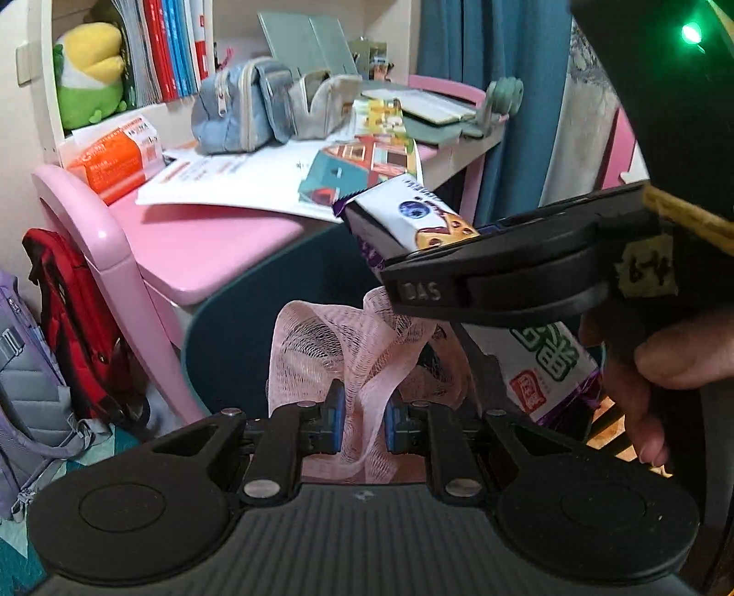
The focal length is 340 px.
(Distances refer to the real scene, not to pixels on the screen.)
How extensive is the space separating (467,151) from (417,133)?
0.680 ft

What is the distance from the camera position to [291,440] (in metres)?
0.079

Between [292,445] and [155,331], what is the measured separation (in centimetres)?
23.8

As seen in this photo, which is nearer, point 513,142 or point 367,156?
point 367,156

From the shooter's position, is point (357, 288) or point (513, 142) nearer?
point (357, 288)

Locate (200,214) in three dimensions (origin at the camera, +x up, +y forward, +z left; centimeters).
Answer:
(8.3, 27.2, 14.5)

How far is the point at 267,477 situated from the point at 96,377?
19.53 inches

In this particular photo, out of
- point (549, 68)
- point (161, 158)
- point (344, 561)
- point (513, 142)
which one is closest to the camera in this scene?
point (344, 561)

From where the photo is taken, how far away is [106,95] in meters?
0.322

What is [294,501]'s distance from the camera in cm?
5.6

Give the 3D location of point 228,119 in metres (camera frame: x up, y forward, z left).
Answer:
(0.193, 0.296, 0.140)

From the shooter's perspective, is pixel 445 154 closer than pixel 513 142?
Yes

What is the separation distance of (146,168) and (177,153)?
4.6 centimetres

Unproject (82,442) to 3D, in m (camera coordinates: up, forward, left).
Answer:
(-0.220, 0.390, 0.462)

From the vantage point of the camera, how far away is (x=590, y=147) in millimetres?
756

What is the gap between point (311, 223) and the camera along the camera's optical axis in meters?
0.277

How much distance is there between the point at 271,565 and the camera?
0.132ft

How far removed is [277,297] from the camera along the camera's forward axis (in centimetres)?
22.3

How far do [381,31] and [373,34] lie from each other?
33mm

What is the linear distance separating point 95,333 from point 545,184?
120.9 centimetres

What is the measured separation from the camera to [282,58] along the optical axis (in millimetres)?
575

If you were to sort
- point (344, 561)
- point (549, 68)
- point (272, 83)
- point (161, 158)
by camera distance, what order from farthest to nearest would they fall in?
point (549, 68)
point (161, 158)
point (272, 83)
point (344, 561)

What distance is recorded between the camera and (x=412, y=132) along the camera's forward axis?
0.457 m
